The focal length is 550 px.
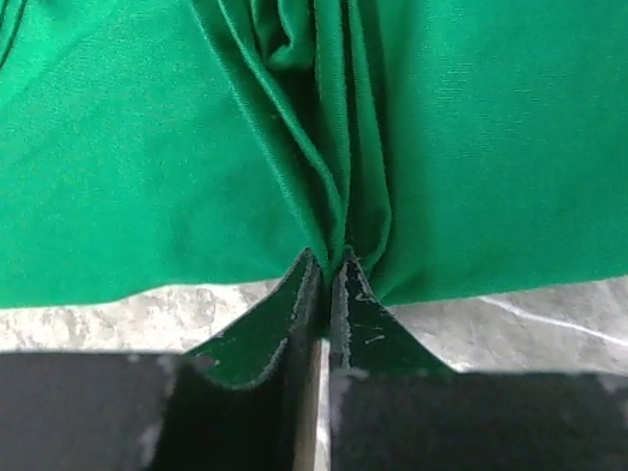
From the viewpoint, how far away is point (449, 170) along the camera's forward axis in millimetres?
150

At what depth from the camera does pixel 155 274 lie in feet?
0.655

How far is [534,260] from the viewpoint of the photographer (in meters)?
0.152

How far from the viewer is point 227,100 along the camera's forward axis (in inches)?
6.82

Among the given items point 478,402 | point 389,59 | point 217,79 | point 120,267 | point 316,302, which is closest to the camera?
point 478,402

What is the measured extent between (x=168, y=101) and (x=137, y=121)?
0.044 feet

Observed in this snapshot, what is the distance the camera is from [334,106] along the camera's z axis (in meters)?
0.149

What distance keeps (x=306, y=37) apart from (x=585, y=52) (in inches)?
2.89

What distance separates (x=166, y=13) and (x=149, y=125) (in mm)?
36

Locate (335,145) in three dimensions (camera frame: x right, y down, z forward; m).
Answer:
(0.006, -0.025, 0.150)

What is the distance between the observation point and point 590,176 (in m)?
0.140

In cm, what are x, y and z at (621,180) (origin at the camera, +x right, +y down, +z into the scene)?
(8.1, -1.4, 13.8)

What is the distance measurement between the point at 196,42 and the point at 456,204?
3.74 inches

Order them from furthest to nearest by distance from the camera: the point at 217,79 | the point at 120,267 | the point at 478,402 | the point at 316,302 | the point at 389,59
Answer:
the point at 120,267 > the point at 217,79 > the point at 389,59 > the point at 316,302 > the point at 478,402

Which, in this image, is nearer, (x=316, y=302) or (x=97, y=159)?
(x=316, y=302)

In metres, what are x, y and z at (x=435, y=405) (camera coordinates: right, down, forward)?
(0.007, 0.010, 0.032)

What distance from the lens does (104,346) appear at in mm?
224

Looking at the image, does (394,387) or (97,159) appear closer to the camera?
(394,387)

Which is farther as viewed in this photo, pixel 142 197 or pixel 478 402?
pixel 142 197

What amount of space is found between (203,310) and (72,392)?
174 millimetres

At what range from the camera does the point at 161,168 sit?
0.185 metres

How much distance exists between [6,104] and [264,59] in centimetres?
10.9

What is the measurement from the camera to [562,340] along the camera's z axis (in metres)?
0.165
